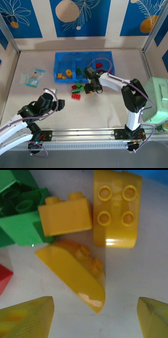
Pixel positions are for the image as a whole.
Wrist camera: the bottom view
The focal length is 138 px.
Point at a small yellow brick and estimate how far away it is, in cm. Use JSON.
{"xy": [65, 216], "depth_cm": 8.6}
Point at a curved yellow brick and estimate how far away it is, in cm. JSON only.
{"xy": [74, 273], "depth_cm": 9.4}
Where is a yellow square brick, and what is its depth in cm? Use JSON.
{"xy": [116, 208], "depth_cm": 9.2}
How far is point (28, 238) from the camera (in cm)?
10.2
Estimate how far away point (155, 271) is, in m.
0.12
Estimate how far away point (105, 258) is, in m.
0.12
